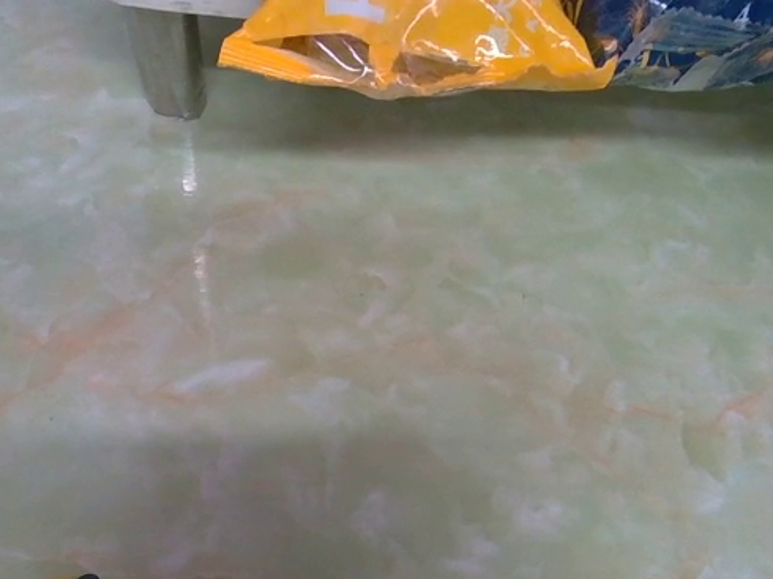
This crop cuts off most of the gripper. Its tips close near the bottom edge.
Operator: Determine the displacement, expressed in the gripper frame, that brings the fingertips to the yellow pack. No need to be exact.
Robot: right by 0 inches; up by 3 inches; forward by 4 inches
